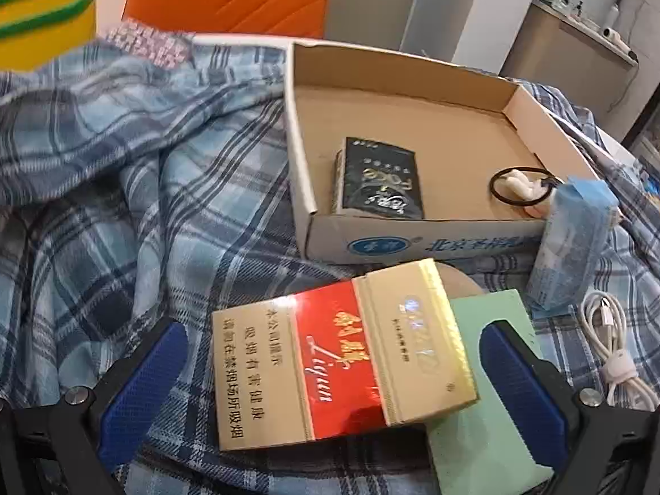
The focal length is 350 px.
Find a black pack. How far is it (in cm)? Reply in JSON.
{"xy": [378, 177], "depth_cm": 19.2}
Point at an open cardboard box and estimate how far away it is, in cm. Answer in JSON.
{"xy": [299, 137], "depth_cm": 17.3}
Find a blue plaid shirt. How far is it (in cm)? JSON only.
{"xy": [49, 182], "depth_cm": 11.7}
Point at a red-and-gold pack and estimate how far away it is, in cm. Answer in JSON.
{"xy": [344, 358], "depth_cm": 10.8}
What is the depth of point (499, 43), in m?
1.084
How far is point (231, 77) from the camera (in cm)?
27.5
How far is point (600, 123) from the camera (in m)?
1.464
